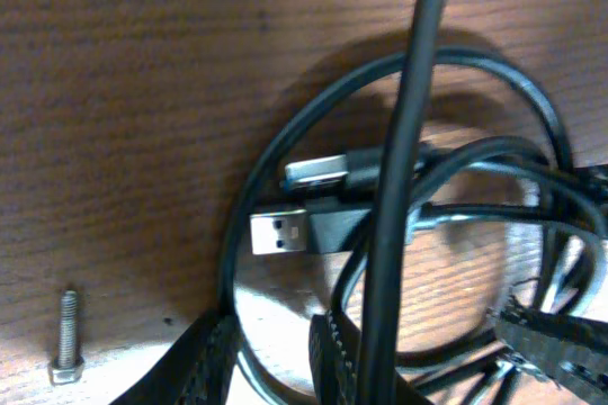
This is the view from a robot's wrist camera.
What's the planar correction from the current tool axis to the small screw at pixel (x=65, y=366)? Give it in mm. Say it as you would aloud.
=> Left by forty-nine millimetres, then down by one millimetre.
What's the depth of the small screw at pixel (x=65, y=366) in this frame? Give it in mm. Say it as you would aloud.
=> Eighty-seven millimetres.
